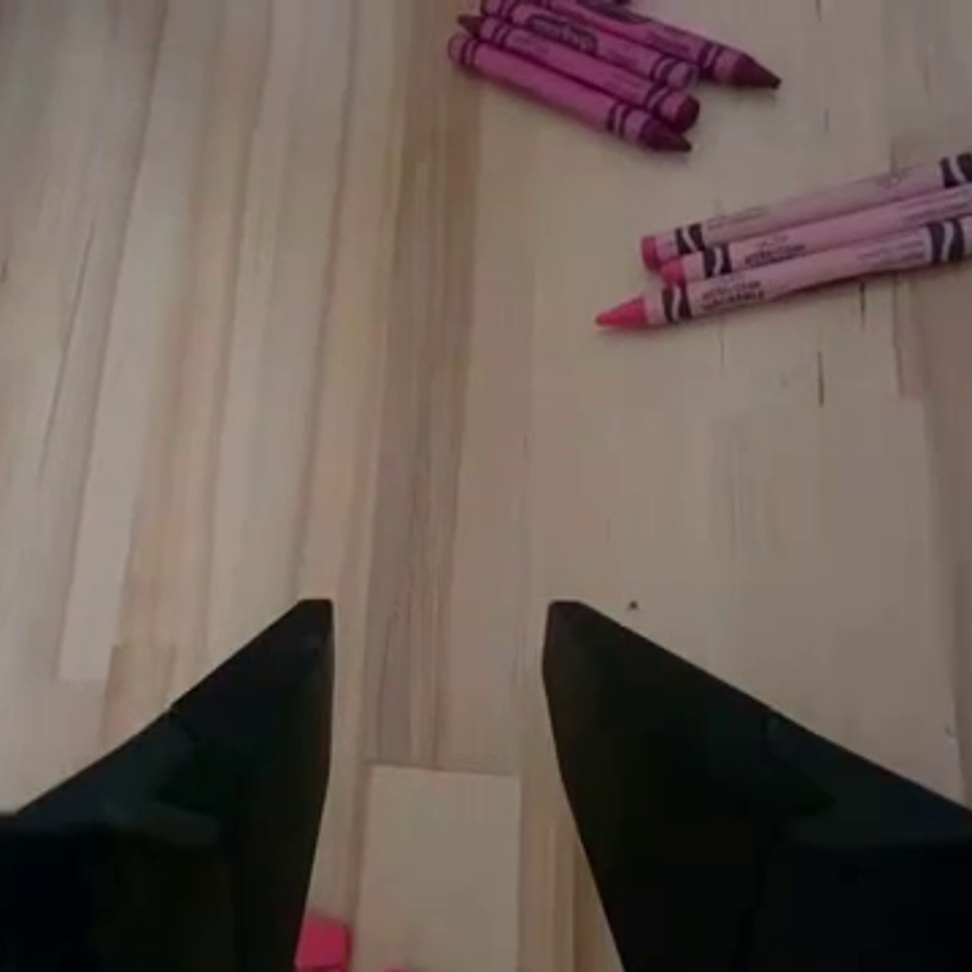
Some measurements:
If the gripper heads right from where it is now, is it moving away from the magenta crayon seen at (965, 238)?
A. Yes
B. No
B. No
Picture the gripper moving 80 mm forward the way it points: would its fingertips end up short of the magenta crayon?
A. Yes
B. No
A. Yes
